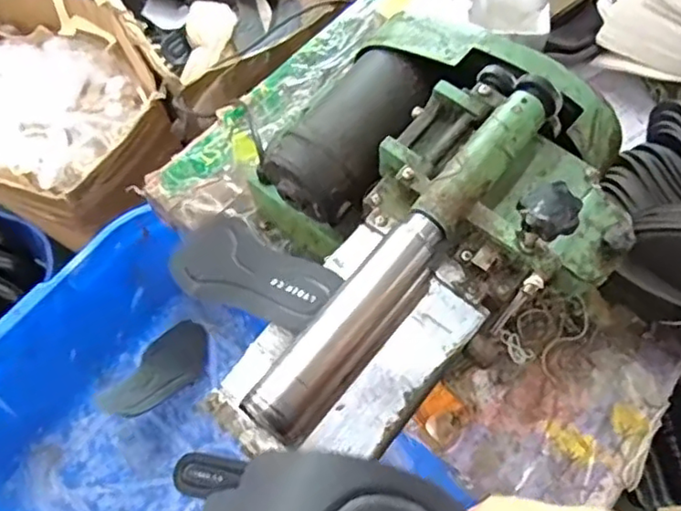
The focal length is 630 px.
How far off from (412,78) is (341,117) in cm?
7.9

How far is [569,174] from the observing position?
0.51 m

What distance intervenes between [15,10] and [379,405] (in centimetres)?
117.2

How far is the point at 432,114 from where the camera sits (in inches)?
20.67

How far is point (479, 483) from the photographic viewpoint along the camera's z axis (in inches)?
24.39

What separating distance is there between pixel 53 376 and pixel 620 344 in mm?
712

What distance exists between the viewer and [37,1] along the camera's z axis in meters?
1.23

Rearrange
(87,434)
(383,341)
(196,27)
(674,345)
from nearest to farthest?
(383,341) < (674,345) < (87,434) < (196,27)

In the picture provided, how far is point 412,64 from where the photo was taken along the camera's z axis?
58.5cm

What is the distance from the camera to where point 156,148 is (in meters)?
1.11

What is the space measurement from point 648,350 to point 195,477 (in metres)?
0.59

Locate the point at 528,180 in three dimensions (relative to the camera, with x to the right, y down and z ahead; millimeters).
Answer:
(153, -62, 515)

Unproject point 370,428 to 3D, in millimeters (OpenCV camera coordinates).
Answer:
(21, 120, 441)

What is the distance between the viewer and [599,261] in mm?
478

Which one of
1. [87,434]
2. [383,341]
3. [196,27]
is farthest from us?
[196,27]

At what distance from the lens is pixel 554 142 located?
522 millimetres

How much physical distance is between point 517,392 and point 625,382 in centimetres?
11.5

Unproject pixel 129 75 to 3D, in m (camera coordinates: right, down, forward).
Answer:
(-0.414, -0.354, 1.245)

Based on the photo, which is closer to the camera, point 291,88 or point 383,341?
point 383,341

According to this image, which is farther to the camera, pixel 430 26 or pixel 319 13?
pixel 319 13

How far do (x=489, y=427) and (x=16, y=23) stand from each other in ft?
3.83

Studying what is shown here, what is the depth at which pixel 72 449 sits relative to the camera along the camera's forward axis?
889mm

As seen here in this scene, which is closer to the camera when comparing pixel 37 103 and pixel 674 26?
pixel 674 26
